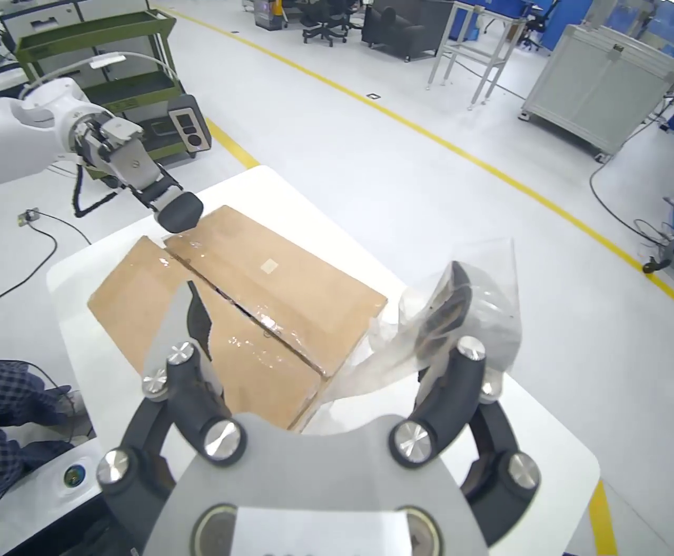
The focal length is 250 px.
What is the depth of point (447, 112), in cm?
240.6
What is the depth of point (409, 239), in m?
1.460
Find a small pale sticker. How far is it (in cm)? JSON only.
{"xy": [270, 265], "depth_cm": 35.2}
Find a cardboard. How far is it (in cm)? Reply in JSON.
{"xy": [319, 309], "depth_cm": 31.5}
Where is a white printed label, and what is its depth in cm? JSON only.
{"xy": [263, 532], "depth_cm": 4.3}
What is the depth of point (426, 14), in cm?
283.1
